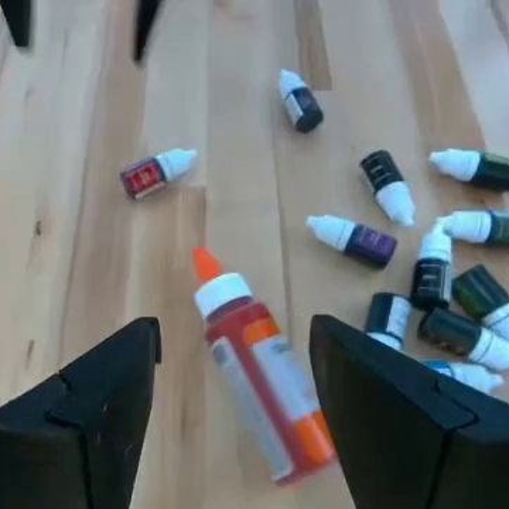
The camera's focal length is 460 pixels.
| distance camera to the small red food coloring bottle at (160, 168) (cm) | 27.3 |
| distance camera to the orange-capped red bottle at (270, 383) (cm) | 19.9 |
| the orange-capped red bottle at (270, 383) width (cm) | 3.2 |
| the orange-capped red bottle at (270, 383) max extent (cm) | 12.3 |
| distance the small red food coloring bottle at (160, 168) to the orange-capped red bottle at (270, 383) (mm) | 141 |
